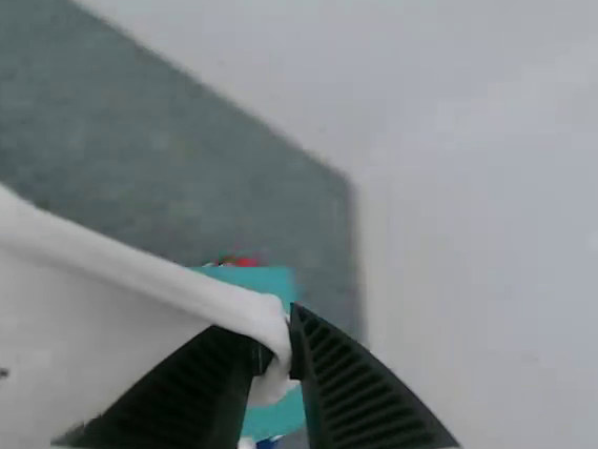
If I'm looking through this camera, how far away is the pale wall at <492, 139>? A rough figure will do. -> Approximately 60 centimetres
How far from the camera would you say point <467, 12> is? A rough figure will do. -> Approximately 52 centimetres
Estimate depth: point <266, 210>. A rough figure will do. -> Approximately 59 centimetres
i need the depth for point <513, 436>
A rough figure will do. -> Approximately 47 centimetres
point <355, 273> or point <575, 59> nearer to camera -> Point <575, 59>
